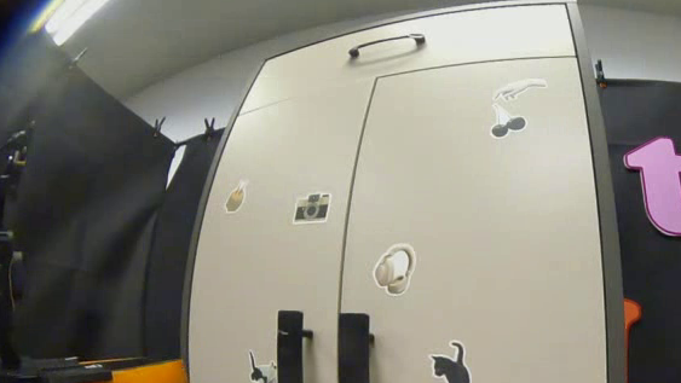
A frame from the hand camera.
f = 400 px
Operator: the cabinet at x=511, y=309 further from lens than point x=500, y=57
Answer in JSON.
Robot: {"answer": false}
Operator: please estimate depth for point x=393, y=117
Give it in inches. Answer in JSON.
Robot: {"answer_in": 17.9}
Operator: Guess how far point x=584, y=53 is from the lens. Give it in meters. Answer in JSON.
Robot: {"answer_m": 0.378}
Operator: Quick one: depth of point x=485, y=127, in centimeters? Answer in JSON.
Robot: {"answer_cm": 38.4}
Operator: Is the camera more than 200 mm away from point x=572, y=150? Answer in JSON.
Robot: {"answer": true}
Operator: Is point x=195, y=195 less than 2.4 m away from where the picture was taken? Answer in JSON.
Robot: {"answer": true}
